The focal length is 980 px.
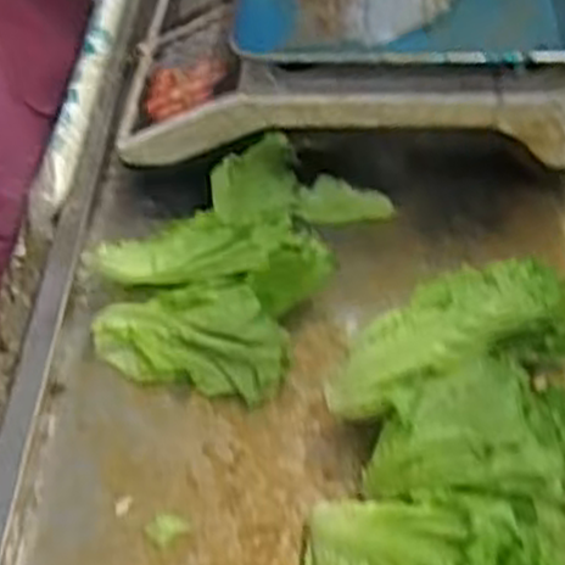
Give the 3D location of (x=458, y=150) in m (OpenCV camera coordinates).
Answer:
(0.120, -0.090, 0.672)

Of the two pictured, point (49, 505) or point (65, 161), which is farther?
point (65, 161)

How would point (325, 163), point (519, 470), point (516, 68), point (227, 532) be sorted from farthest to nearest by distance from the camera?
point (325, 163) → point (516, 68) → point (227, 532) → point (519, 470)

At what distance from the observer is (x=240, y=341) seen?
573 mm

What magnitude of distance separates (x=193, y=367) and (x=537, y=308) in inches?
7.99

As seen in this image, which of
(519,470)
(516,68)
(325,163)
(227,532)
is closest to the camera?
(519,470)

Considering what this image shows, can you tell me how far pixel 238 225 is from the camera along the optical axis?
638 millimetres

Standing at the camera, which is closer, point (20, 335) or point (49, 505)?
point (49, 505)

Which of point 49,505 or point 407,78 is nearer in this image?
point 49,505

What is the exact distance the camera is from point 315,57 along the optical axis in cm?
63.5

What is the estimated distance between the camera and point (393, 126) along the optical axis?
0.66 metres

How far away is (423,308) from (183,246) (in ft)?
0.56

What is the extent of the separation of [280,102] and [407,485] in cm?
27.6

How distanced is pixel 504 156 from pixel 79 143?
301 millimetres

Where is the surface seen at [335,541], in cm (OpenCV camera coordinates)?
(2.5, 12.4, 47.1)

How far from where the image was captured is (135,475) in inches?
20.94

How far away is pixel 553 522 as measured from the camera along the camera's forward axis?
1.556 ft

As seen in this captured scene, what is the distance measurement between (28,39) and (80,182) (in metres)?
0.42

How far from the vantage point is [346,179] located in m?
0.69

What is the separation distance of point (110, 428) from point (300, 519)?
12.6 cm

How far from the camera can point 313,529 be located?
490mm

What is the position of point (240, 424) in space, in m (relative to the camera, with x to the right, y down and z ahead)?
(-0.024, 0.081, 0.559)

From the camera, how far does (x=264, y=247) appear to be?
632 millimetres
